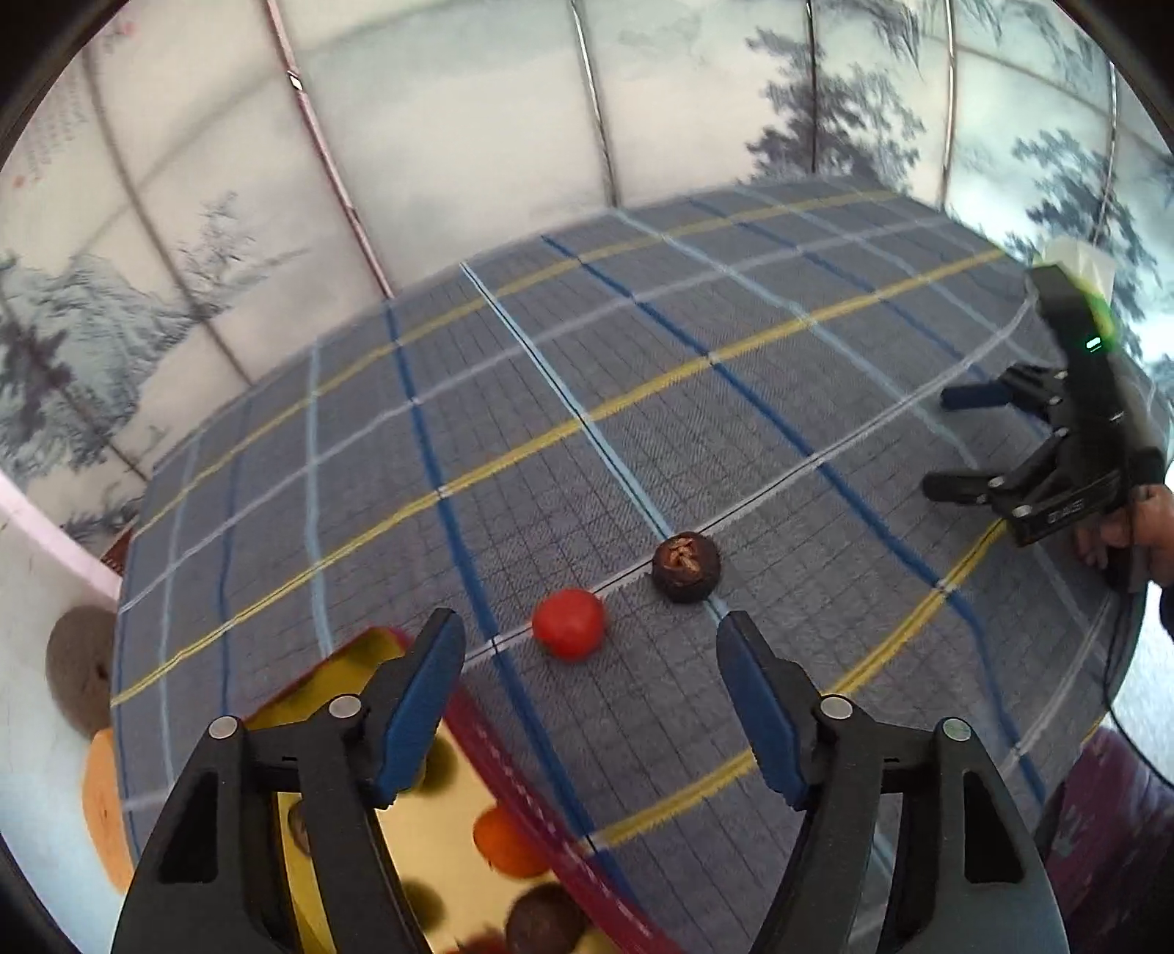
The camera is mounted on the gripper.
Operator: In 'from the camera, the dark brown wrinkled fruit @ (687, 567) is on the ___ of the orange fruit @ (507, 845)', which option is incorrect, right or left?
Robot: left
Operator: A pointer held at the orange fruit @ (507, 845) should indicate the dark brown wrinkled fruit @ (687, 567). Which way in the image does it aim horizontally, right or left?
Robot: right
Operator: A robot reported the red fruit @ (569, 624) as the less distant object compared with the orange fruit @ (507, 845). Was that report accurate?
Robot: no
Operator: If the two objects were actually the same size, which would look bigger in the image, the red fruit @ (569, 624) or the orange fruit @ (507, 845)?
Robot: the orange fruit
